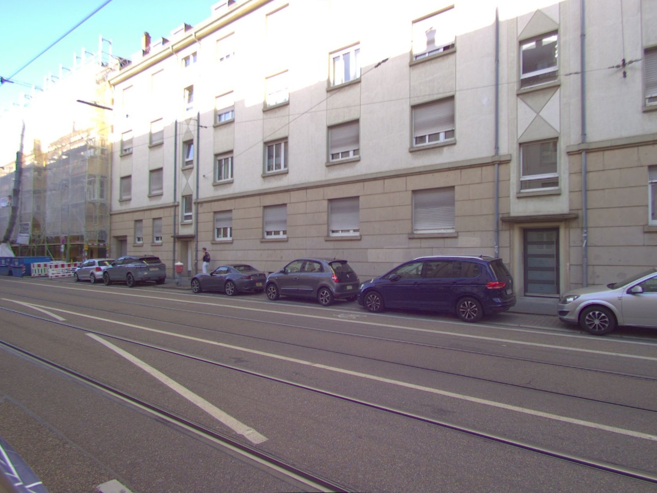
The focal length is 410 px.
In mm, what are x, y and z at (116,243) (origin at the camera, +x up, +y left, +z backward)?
(273, 16147, -31112)

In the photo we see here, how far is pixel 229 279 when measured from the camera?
1639cm

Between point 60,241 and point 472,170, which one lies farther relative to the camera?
point 60,241

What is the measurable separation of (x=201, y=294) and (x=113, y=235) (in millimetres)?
17115

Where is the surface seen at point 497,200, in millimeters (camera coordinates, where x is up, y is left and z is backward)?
(1480, -5625, -13673)

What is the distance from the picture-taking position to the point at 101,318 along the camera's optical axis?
972cm

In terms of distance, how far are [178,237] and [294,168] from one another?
9562mm

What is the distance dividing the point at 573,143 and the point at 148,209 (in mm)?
24693

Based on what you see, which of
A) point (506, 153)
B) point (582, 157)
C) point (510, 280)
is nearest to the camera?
point (510, 280)

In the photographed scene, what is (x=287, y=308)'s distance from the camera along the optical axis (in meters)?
12.8

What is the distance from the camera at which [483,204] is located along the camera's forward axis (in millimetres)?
14038

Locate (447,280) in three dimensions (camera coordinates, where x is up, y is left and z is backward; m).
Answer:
(-0.86, -3.07, -10.60)

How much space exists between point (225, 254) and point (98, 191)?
573 inches

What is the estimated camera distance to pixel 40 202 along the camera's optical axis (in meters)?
40.0

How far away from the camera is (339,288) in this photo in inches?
524

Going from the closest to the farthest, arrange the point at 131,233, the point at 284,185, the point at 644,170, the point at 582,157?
the point at 644,170 < the point at 582,157 < the point at 284,185 < the point at 131,233

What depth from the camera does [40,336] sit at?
7.45 m

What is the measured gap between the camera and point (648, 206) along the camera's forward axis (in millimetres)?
11312

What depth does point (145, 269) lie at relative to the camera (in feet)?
69.6

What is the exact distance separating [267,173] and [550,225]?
1323cm

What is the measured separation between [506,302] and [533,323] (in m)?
0.83

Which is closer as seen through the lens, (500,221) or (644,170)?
(644,170)
